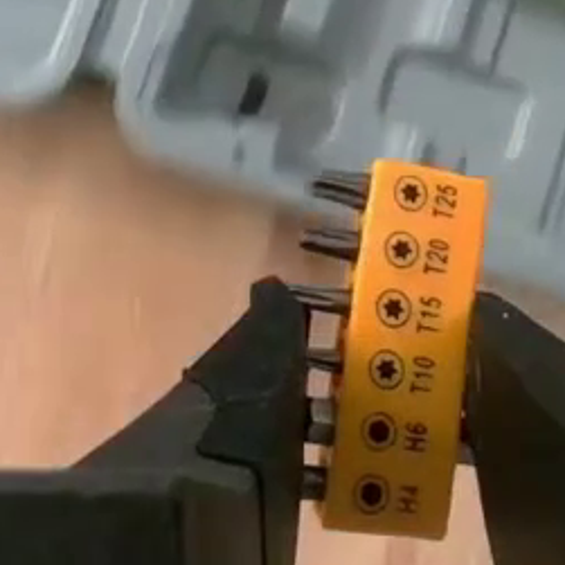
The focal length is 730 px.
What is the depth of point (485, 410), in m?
0.09
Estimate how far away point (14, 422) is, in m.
0.16
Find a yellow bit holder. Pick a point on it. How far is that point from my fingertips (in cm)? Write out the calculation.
Where the fingertips would meet: at (377, 320), depth ~ 11.0 cm
Yellow bit holder: at (404, 341), depth ~ 9.5 cm
Ahead = object depth - fingertip depth = 9.5 - 11.0 = -1.5 cm
Right of the fingertips ~ 0.2 cm
Down from the fingertips ~ 0.0 cm
Distance = sqrt(ahead**2 + right**2 + down**2) = sqrt((-1.5)**2 + 0.2**2 + 0.0**2) = 1.5 cm
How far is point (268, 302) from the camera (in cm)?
9.9
